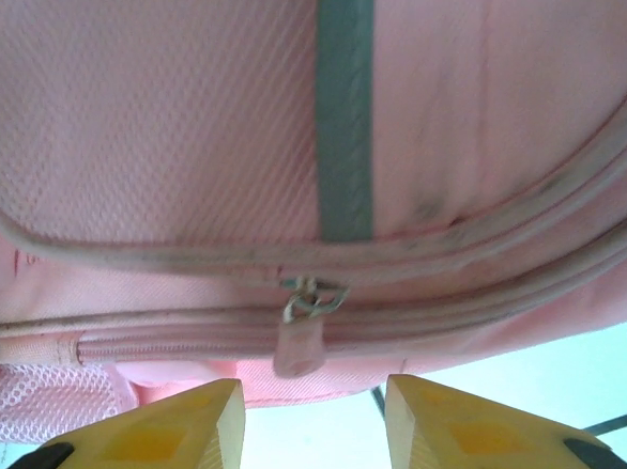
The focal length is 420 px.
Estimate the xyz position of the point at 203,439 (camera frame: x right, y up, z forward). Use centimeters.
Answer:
(-1.7, -3.2, 6.4)

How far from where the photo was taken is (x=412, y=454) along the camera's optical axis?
72 millimetres

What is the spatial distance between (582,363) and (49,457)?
0.165 meters

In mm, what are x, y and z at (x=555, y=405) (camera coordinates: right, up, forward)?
(89, -63, 154)

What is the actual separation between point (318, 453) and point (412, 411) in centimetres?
11.5

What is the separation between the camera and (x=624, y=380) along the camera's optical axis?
150 millimetres

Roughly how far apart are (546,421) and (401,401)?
24mm

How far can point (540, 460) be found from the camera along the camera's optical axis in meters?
0.058

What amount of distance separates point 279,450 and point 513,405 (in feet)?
0.308

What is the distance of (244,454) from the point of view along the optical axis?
0.176m

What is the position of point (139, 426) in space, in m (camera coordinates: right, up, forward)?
(-0.029, -0.033, 0.070)

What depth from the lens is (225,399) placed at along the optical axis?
0.257 ft

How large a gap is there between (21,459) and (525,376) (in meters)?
0.156

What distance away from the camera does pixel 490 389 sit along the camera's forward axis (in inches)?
6.23

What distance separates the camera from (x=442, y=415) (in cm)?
7.1

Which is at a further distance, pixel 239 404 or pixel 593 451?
pixel 239 404

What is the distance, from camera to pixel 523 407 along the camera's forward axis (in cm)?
15.6

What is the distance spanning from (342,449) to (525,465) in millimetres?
125

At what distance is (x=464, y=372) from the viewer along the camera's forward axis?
6.29 inches
